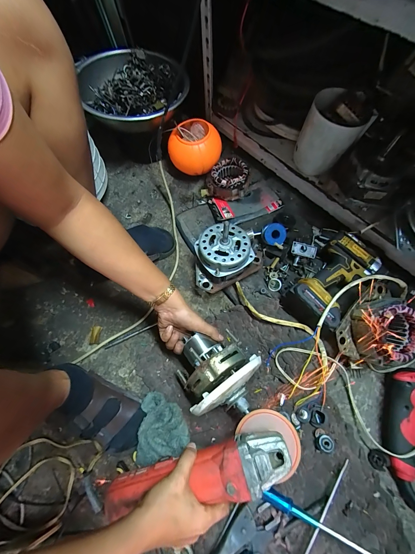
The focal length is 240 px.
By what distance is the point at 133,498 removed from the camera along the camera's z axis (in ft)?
1.096

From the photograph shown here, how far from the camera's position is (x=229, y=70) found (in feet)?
2.189

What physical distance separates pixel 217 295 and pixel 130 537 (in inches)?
16.58

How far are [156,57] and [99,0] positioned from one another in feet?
0.871

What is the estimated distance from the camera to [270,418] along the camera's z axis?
40.3cm

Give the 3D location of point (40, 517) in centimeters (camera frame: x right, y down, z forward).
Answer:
(-30.0, 43.3, 44.1)

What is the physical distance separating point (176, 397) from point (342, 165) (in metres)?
0.627

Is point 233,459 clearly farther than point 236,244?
No

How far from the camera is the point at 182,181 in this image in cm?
75.1

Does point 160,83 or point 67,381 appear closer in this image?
point 67,381

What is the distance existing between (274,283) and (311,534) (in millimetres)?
449

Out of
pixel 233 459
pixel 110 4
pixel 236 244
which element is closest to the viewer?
pixel 233 459

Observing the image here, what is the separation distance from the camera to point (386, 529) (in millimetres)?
411

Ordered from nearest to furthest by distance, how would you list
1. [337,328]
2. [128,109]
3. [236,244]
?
1. [337,328]
2. [236,244]
3. [128,109]

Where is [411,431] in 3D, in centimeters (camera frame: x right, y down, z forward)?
(36.1, 27.4, 43.3)

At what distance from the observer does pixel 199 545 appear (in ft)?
1.362

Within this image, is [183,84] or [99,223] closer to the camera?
[99,223]

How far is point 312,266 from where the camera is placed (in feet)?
2.010

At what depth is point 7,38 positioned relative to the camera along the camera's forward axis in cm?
24.0

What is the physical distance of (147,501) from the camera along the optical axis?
0.300 metres

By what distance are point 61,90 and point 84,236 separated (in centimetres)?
16.8

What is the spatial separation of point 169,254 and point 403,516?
68.5 cm

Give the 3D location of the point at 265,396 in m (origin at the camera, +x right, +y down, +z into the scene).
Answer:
(0.117, 0.242, 0.496)
